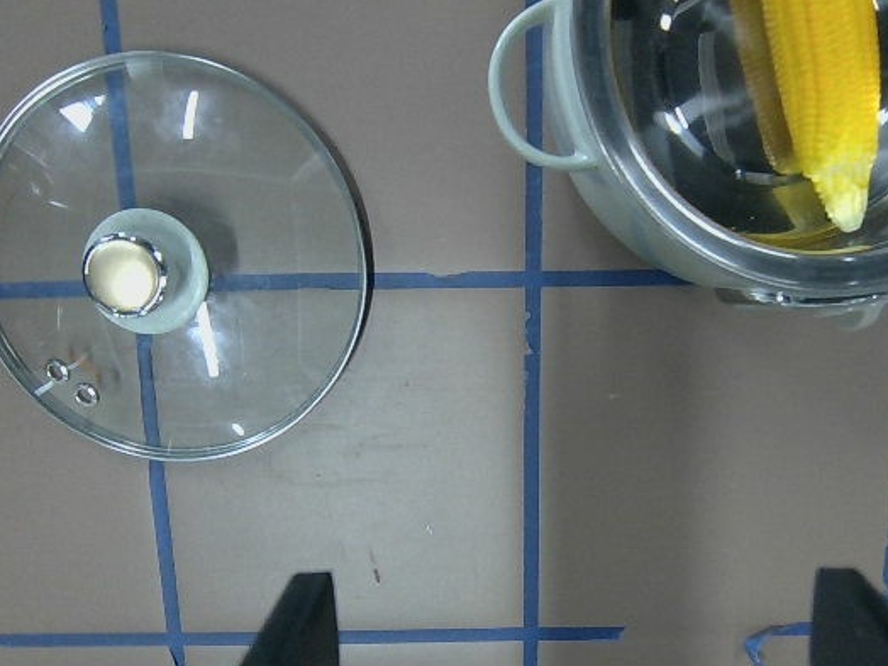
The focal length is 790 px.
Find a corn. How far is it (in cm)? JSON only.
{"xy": [819, 34], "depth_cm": 36.3}
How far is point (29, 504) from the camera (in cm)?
50.8
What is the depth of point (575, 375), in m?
0.494
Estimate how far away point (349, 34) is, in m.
0.449
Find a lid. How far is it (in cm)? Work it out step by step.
Pixel: (168, 239)
Edges: (17, 107), (314, 404)
Size in the image = sqrt((314 - 17)^2 + (404 - 107)^2) = 420 px
Actual size: about 23.9 cm
Distance = focal length * actual size / size in the image = 790 * 23.9 / 420 = 45.0 cm
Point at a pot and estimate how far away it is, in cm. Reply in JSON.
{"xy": [649, 111], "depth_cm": 42.5}
